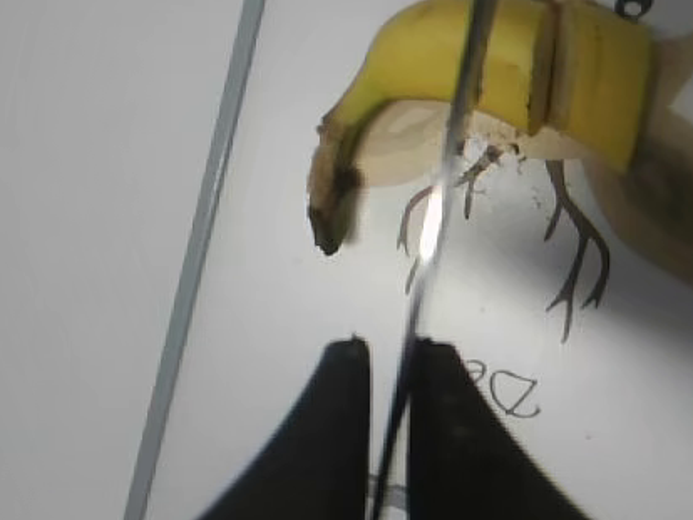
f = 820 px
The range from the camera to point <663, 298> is 256 mm.
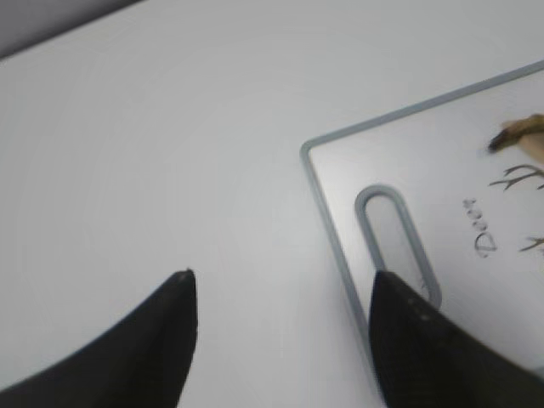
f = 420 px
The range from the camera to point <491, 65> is 350 mm.
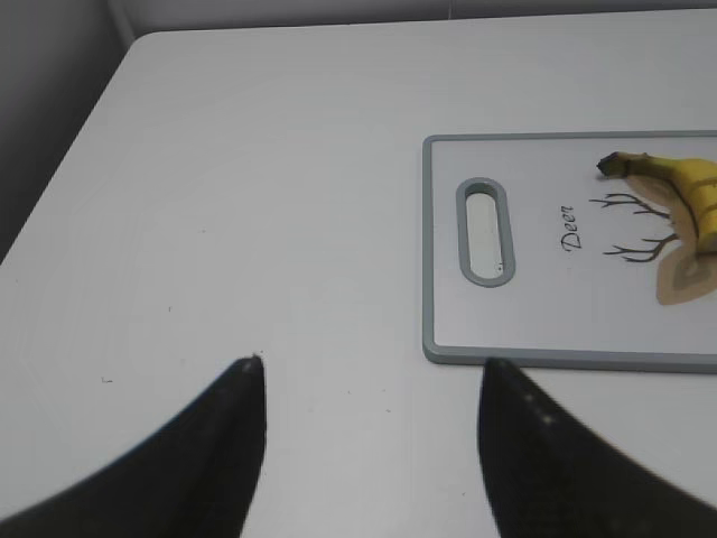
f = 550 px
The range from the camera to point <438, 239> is 426 mm.
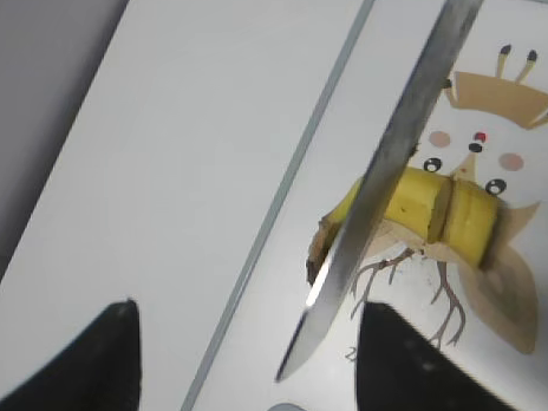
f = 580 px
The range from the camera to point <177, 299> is 432 mm.
